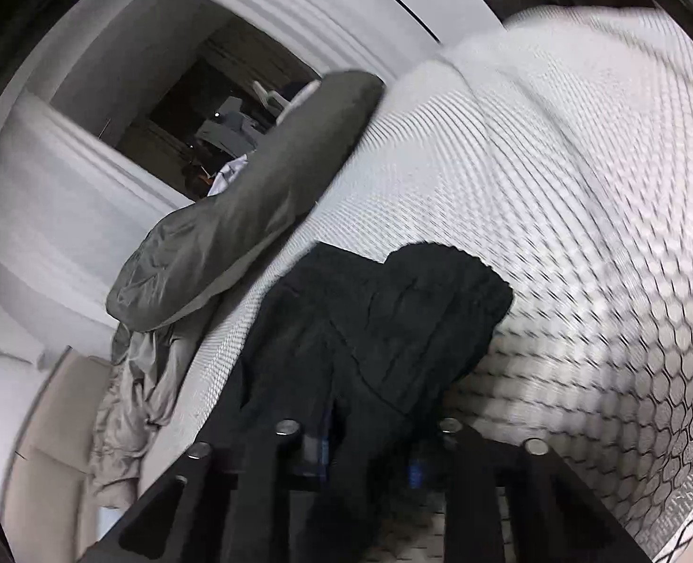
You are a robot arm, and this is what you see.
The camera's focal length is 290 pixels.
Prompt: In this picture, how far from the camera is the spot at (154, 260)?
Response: 757mm

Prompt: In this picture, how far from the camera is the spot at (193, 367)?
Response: 704mm

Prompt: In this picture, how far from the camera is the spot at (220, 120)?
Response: 3037mm

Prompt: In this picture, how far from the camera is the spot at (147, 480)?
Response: 643mm

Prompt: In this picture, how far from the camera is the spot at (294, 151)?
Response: 497mm

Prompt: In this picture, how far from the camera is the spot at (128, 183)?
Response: 1351mm

